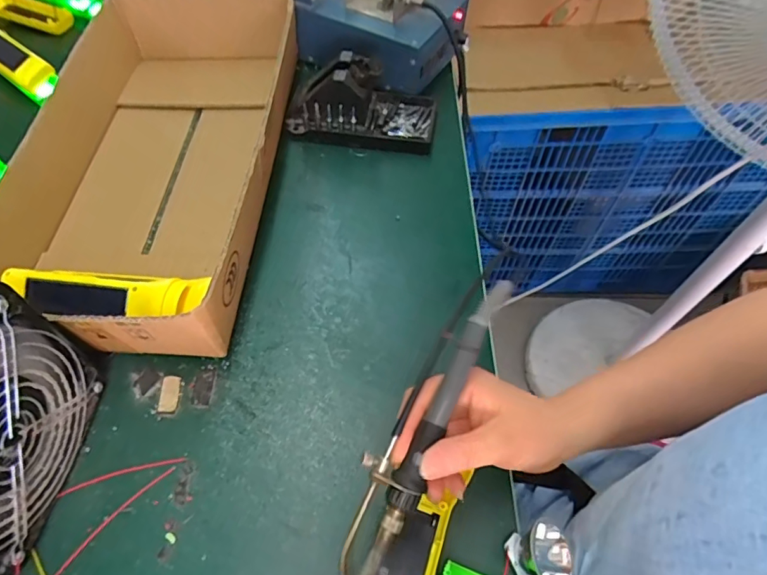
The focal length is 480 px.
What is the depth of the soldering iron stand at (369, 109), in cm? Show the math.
Edge pixels: (292, 98), (435, 119)
True span: about 15.4 cm
Span in pixels = sqrt((435 - 292)^2 + (119 - 98)^2) = 145 px
Distance = focal length * true span / span in pixels = 480 * 15.4 / 145 = 51.0 cm
